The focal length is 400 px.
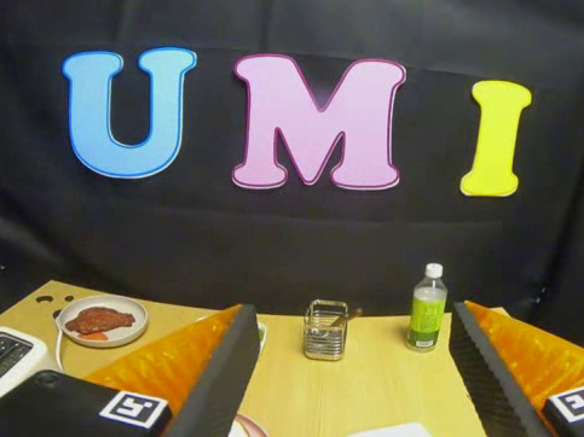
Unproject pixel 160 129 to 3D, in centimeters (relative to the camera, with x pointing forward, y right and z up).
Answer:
(82.1, -29.6, 21.1)

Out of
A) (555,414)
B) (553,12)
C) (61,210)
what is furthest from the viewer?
(61,210)

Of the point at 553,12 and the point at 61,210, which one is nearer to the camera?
the point at 553,12

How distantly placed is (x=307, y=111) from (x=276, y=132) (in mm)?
82

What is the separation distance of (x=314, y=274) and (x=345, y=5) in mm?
691

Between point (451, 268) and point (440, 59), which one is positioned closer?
point (440, 59)

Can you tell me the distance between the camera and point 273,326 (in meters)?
0.838

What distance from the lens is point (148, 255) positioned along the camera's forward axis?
0.926 metres

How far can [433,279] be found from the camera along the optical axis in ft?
2.182

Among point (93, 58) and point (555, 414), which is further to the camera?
point (93, 58)

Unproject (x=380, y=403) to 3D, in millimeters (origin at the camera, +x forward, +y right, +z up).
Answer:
(577, 126, -357)

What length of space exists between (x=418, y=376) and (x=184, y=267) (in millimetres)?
585

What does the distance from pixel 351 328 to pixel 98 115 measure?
78.1 centimetres

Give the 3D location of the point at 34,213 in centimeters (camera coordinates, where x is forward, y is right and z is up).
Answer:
(92.0, -70.7, -2.0)

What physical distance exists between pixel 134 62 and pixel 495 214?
92.9 centimetres

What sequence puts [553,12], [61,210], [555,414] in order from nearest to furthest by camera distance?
[555,414]
[553,12]
[61,210]

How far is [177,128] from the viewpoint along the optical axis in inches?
32.18

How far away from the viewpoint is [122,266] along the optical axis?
3.096 ft

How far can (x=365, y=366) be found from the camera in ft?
2.249

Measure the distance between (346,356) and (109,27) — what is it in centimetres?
95.6

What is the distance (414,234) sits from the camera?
0.873m

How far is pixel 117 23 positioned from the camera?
2.455 feet

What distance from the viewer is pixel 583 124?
2.531 feet
